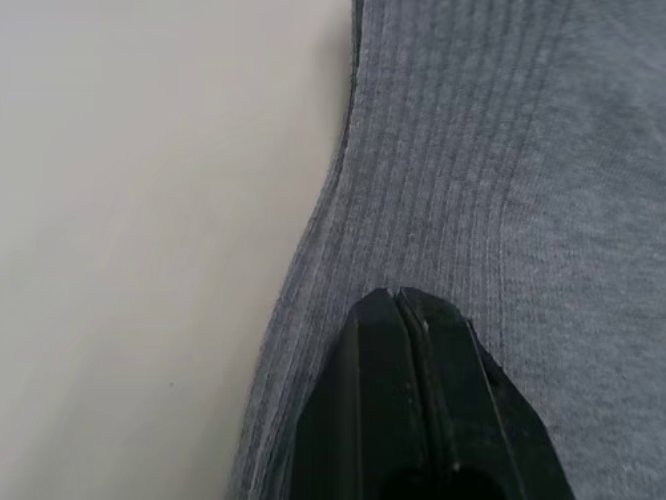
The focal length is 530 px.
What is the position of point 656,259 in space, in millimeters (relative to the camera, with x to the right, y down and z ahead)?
(66, 2, 103)

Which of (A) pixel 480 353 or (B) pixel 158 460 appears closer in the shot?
(A) pixel 480 353

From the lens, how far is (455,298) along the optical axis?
97mm

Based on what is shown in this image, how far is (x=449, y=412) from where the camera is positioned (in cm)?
6.0

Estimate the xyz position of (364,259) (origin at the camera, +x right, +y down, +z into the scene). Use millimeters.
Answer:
(6, 2, 99)

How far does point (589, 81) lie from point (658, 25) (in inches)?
1.21

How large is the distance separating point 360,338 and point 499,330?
0.04 m

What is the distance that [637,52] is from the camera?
0.396 feet

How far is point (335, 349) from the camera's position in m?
0.07

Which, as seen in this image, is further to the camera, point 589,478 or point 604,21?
point 604,21

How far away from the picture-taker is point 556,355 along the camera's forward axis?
9.1cm

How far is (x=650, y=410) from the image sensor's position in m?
0.09

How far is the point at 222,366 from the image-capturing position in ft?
0.35

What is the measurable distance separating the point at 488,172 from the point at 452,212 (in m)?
0.01

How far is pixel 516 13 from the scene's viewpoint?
11.6 centimetres

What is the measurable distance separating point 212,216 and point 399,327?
0.07 metres

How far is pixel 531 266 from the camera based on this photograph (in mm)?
100

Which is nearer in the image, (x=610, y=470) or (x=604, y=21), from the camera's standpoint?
(x=610, y=470)

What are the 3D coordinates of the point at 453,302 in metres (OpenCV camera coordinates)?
(0.022, 0.010, 0.096)

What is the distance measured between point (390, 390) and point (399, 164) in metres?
0.06
